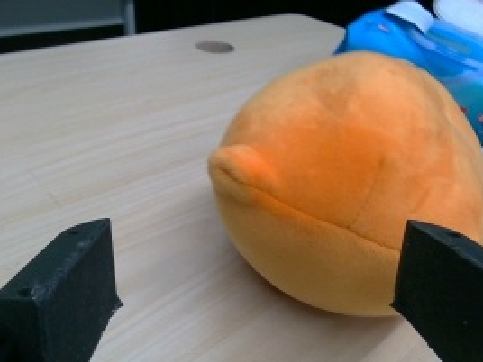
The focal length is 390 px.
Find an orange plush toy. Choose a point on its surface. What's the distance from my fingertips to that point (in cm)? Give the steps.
Where the fingertips would meet: at (254, 242), depth ≈ 11.4 cm
Orange plush toy: at (357, 177), depth ≈ 13.6 cm
Ahead = object depth - fingertip depth = 13.6 - 11.4 = 2.2 cm
Right of the fingertips ≈ 3.8 cm
Down from the fingertips ≈ -2.1 cm
Distance = sqrt(ahead^2 + right^2 + down^2) = sqrt(2.2^2 + 3.8^2 + (-2.1)^2) = 4.9 cm
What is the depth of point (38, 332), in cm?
6.4
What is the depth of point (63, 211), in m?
0.239
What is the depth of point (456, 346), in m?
0.078
